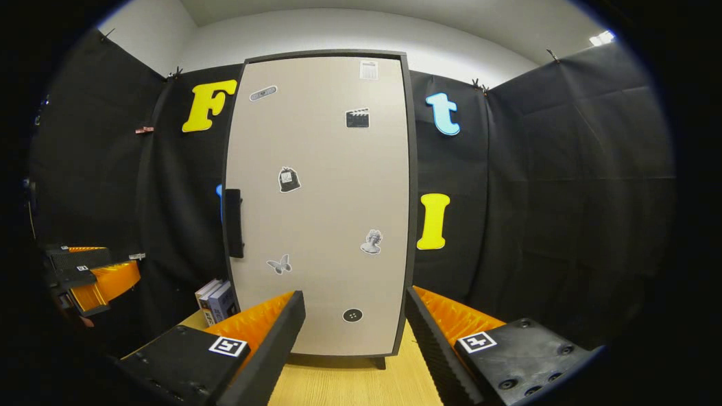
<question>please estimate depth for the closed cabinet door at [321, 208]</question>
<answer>38.6 cm</answer>
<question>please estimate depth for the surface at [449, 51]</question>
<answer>110.6 cm</answer>
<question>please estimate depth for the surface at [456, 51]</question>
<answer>111.4 cm</answer>
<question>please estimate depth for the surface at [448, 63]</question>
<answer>110.4 cm</answer>
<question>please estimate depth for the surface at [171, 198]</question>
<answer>65.5 cm</answer>
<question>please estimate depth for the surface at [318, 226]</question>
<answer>38.7 cm</answer>
